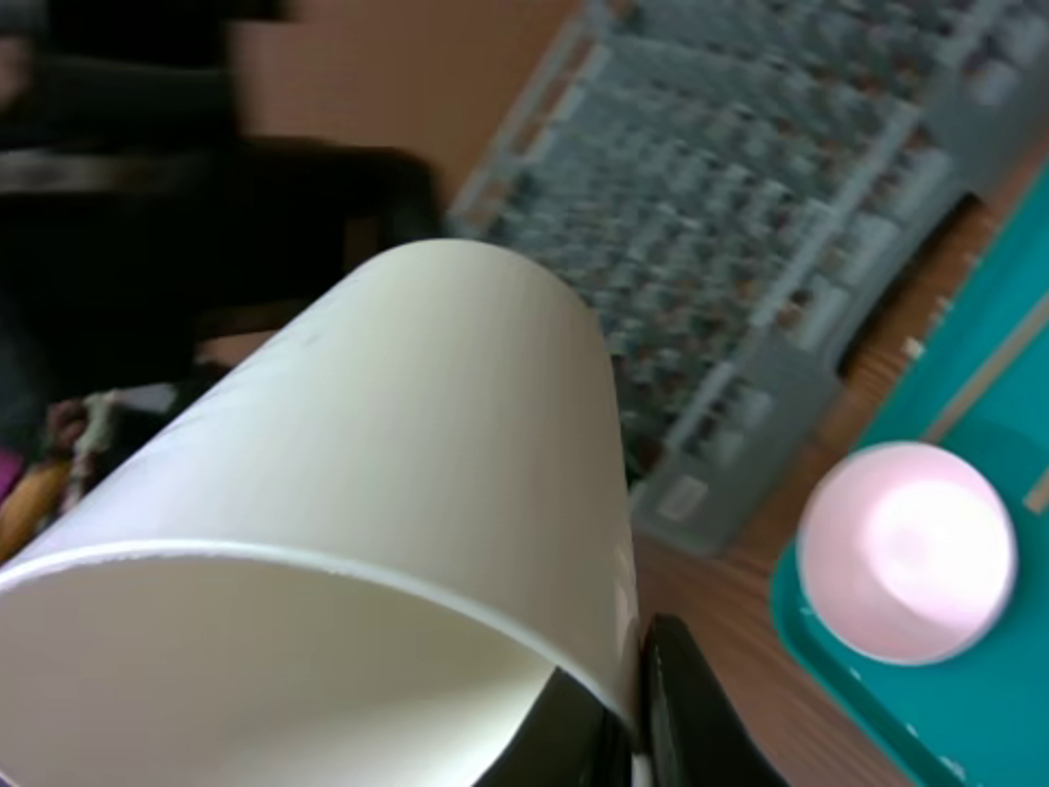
**One statement says the pink bowl at pixel (908, 543) is right of the image centre; another says it is left. Which should be rejected, the second or the first? Answer in JSON.**
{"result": "the second"}

**Does the pink bowl at pixel (908, 543) fall inside the left half of the frame? Answer in JSON.**
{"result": "no"}

